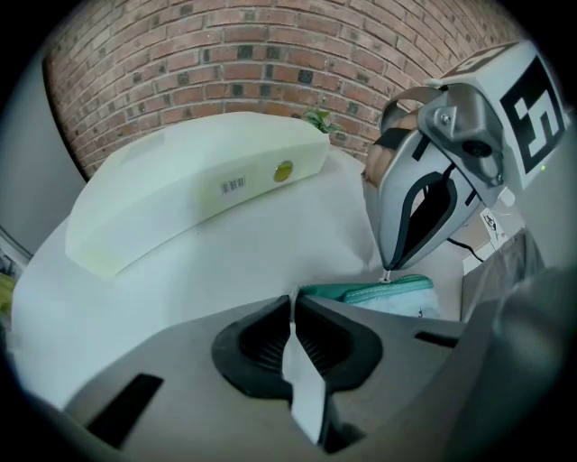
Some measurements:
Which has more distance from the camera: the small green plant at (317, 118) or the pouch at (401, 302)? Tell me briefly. Farther: the small green plant
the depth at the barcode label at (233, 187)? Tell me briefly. Looks like 0.125 meters.
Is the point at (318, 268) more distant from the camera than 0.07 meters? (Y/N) Y.
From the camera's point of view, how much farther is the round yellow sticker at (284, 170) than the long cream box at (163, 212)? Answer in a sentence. The gap is 0.065 meters.
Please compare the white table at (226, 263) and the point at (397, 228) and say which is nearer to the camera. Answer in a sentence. That's the point at (397, 228).
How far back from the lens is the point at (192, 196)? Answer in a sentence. The depth is 0.103 meters.
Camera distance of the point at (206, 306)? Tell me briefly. 0.093 meters, roughly.
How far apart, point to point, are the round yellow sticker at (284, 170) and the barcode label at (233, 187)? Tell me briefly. Roughly 0.065 meters.
